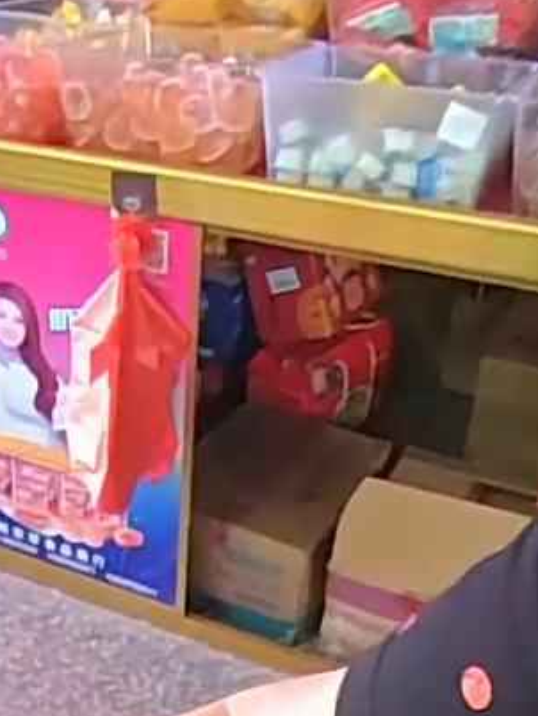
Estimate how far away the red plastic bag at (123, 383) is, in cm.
142.4
